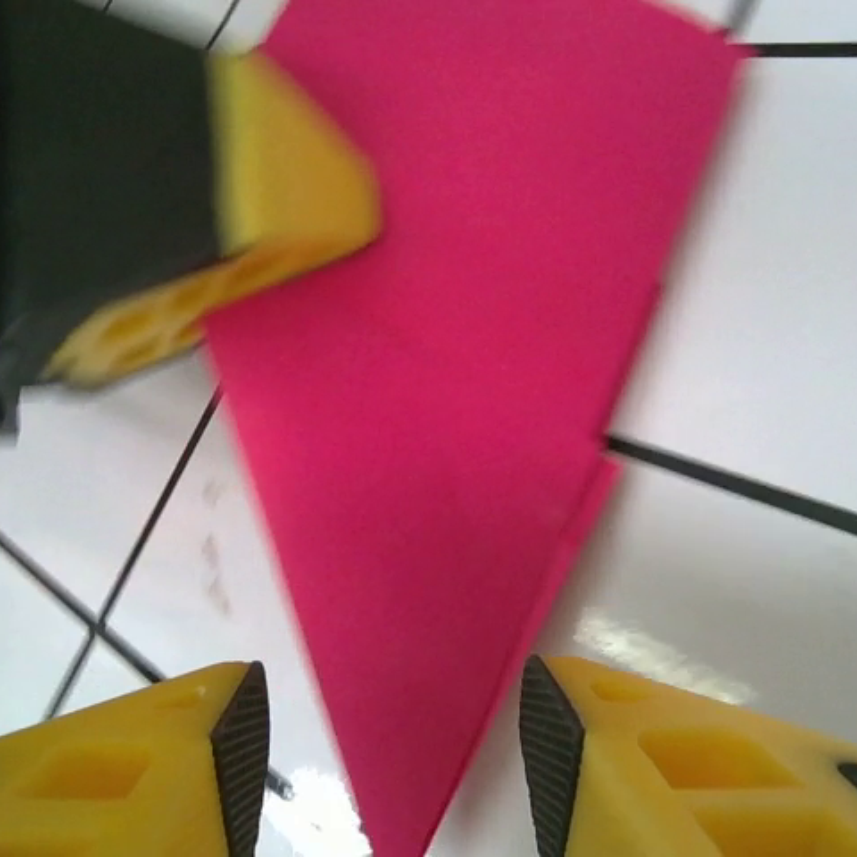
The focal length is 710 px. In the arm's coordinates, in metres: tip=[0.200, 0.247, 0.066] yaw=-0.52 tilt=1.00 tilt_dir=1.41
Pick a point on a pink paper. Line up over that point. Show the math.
Pink paper: at (422, 391)
Where the gripper would land: (516, 715)
Error right in the image ≈ -0.005 m
Error up in the image ≈ 0.057 m
Image right, in the arm's axes = (cos(yaw), sin(yaw)) = (cos(-0.52), sin(-0.52)) = (0.868, -0.497)
Image up, in the arm's axes = (-sin(yaw), cos(yaw)) = (0.497, 0.868)
Move = error right * image right + error up * image up = -0.005 * (0.868, -0.497) + 0.057 * (0.497, 0.868) = (0.024, 0.052) m
Target = tip + move = (0.200, 0.247) + (0.024, 0.052) = (0.224, 0.299) m
Distance to move = sqrt(0.024^2 + 0.052^2) = 0.057 m
Lined up before moving (within 0.02 m)? 0.057 >= 0.02, so no
